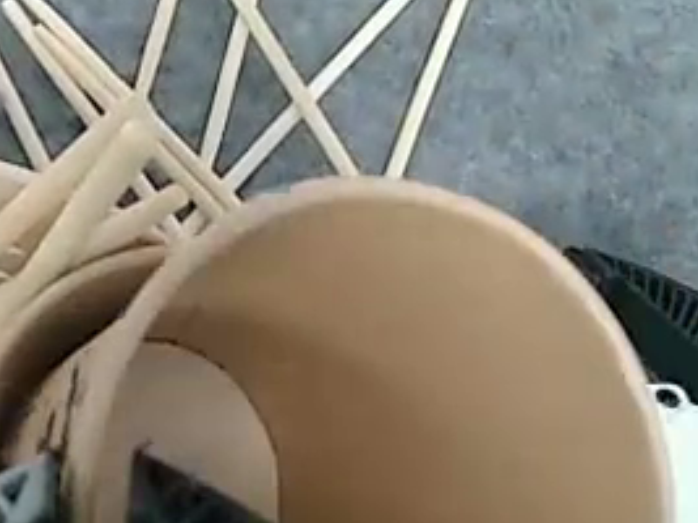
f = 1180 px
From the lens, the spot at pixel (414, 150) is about 378mm away.
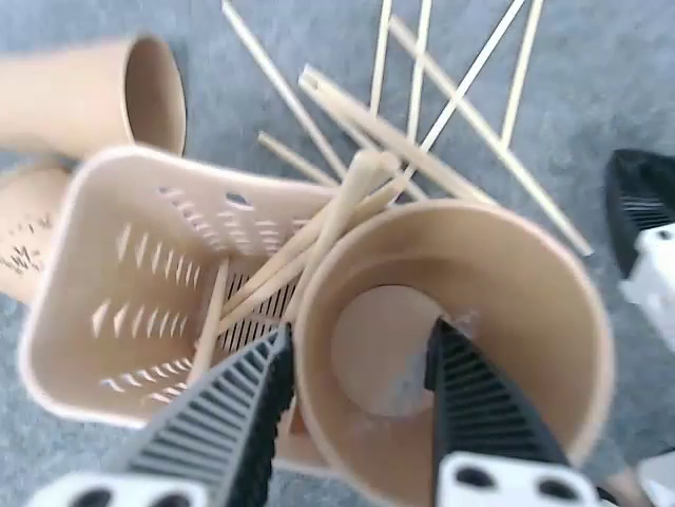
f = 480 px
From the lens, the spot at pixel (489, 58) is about 287mm away.
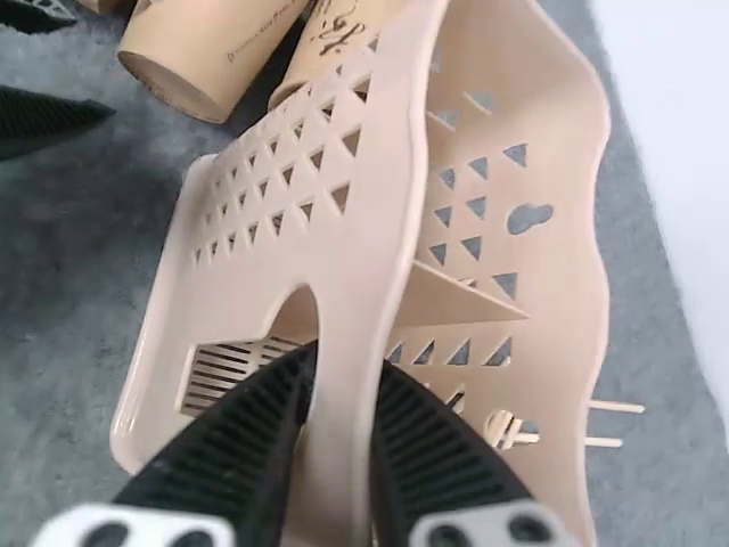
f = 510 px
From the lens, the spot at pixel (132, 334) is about 246mm away.
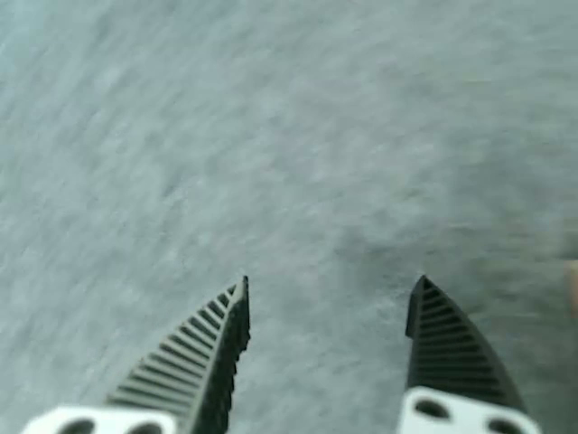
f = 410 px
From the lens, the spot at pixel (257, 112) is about 235mm away.
